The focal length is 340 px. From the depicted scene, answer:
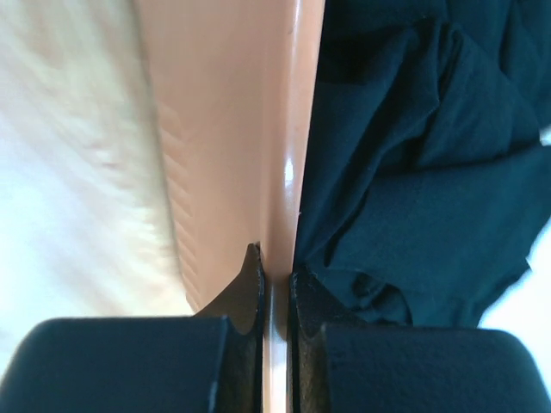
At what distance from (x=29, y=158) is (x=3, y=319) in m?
0.113

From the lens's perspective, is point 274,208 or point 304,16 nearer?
point 304,16

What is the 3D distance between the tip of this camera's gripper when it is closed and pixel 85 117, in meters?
0.148

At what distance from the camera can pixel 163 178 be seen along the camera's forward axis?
0.252m

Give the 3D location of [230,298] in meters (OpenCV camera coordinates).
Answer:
(-0.013, 0.024, 0.088)

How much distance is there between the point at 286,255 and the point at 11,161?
17.7cm

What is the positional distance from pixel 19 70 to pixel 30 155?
4.5 centimetres

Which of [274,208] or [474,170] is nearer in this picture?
[274,208]

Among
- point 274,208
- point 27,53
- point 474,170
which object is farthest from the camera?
point 474,170

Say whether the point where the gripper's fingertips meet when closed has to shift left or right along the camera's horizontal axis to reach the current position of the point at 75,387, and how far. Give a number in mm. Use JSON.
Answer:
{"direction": "left", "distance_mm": 17}

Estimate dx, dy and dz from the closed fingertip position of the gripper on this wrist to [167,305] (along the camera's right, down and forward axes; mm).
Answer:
(-105, 69, 162)

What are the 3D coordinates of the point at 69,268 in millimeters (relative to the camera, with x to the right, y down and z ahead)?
(-149, 42, 234)

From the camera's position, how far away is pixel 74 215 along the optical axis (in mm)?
221

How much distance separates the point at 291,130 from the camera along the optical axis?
3.44 inches

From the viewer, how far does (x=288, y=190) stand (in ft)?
0.315

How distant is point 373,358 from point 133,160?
0.766ft

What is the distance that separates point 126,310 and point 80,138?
0.152m

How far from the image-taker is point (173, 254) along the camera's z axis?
0.290 metres

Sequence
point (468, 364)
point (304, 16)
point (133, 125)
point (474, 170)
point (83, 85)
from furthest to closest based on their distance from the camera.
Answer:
point (474, 170), point (133, 125), point (83, 85), point (304, 16), point (468, 364)

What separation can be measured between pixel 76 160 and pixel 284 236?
17.0 centimetres

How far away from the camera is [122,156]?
0.737 ft

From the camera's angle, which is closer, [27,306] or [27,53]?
[27,53]

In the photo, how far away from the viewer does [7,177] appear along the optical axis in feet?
0.615

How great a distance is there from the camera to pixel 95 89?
19.7 centimetres

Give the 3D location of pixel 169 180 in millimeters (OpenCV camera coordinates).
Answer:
(-82, -21, 245)

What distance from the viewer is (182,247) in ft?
0.882

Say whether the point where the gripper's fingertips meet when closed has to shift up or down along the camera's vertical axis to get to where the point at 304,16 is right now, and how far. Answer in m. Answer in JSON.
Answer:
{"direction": "up", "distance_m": 0.064}
